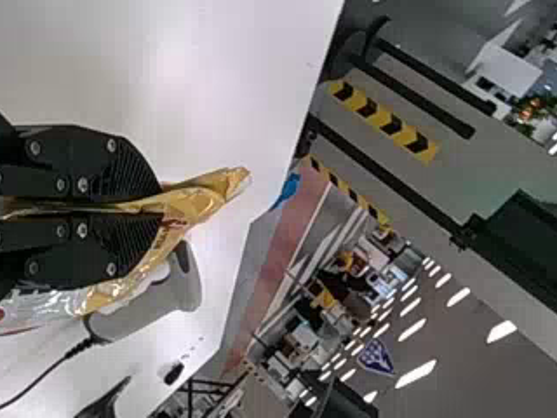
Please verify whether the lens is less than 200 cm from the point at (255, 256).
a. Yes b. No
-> b
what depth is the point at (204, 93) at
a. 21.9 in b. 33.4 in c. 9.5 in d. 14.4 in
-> d
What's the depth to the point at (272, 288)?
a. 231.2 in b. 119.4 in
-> a
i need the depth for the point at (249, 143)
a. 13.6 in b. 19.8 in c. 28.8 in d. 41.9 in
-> b
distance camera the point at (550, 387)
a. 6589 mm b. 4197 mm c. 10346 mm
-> b
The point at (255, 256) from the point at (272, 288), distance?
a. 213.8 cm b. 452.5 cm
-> a
